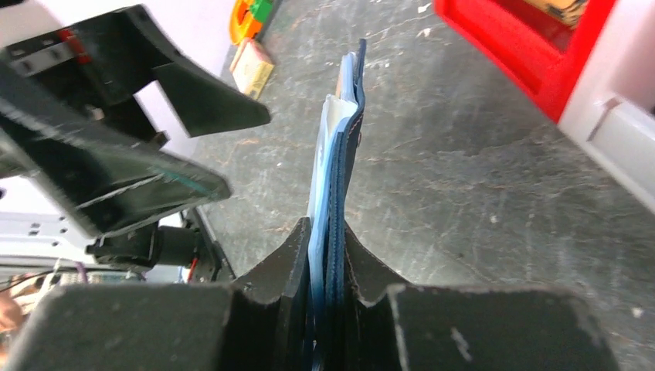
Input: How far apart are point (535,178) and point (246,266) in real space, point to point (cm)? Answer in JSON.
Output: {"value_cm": 33.8}
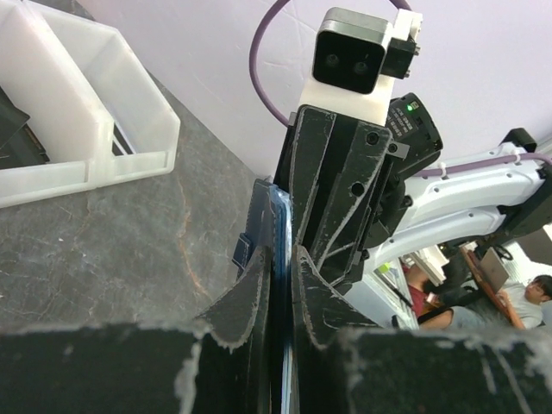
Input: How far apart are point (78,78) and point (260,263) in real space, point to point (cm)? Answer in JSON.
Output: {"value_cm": 32.0}
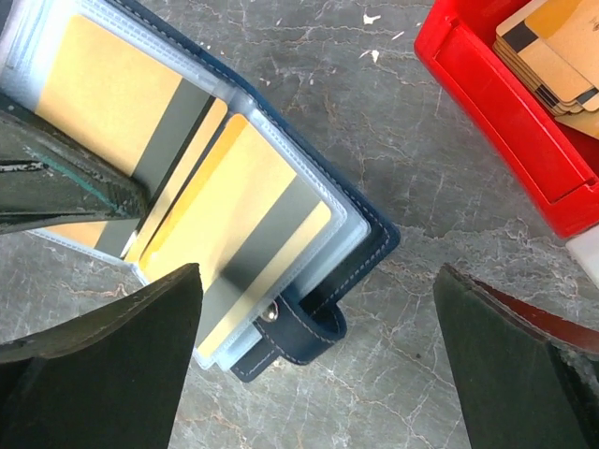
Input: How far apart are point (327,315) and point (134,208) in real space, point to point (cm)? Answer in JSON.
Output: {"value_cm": 8.5}
